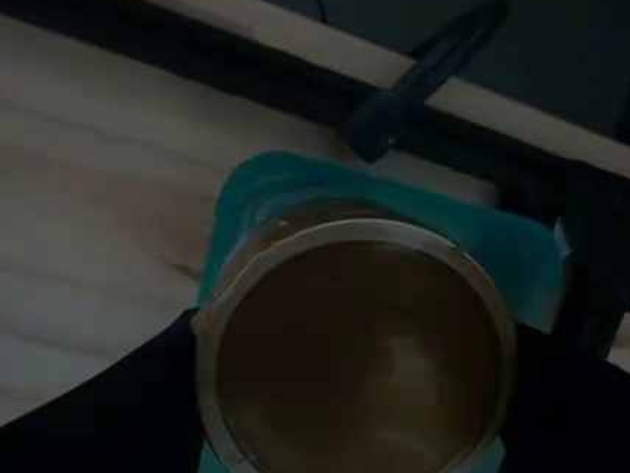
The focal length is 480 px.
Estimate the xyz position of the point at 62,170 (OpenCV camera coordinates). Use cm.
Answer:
(-11.3, -2.9, 21.1)

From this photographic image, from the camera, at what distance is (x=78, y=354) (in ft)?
0.73

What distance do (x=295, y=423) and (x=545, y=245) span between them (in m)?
0.15

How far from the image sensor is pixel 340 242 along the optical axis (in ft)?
0.27

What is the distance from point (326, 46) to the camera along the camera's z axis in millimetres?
222

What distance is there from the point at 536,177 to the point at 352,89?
0.334ft

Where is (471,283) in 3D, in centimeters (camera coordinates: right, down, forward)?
(2.8, 0.9, 8.7)

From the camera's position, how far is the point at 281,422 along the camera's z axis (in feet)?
0.28

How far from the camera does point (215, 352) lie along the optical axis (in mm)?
83

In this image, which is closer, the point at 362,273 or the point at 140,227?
the point at 362,273

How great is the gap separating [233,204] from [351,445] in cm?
11.1

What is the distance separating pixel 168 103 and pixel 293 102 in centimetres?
5.7

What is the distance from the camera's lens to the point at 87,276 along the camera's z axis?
0.22 m

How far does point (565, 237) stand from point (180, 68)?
0.643 ft

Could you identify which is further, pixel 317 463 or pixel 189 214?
pixel 189 214

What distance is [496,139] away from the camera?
0.768ft

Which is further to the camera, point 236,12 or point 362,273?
point 236,12

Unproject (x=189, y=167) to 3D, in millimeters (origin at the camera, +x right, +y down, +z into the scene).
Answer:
(-58, -32, 221)

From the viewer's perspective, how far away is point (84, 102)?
0.688ft

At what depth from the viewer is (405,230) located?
84 mm

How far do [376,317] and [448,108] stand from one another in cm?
17.3
